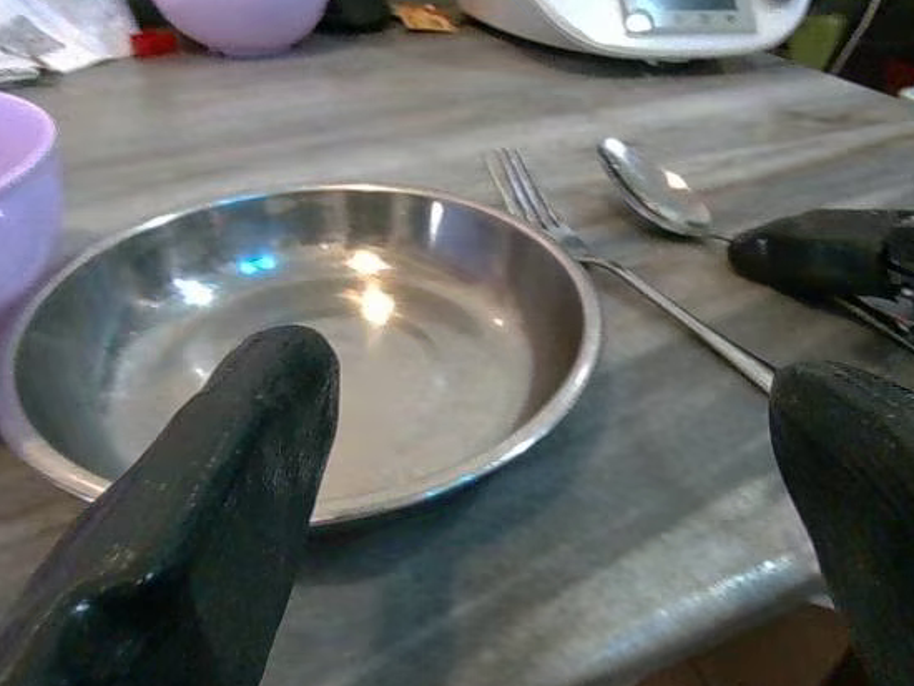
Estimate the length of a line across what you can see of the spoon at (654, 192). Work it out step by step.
Physical size ≈ 5.7 cm
Opposite edges: (602, 162), (708, 224)
Size in the image = √((708 − 602)² + (224 − 162)²) = 123 px
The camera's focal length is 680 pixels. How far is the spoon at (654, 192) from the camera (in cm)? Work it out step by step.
Depth = focal length × physical size / size in the image = 680 × 5.7 / 123 = 31.5 cm
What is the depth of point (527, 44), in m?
0.59
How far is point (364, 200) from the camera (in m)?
0.25
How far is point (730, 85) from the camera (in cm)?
52.3
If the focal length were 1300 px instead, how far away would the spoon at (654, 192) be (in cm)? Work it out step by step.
Depth = focal length × physical size / size in the image = 1300 × 5.7 / 123 = 60.2 cm
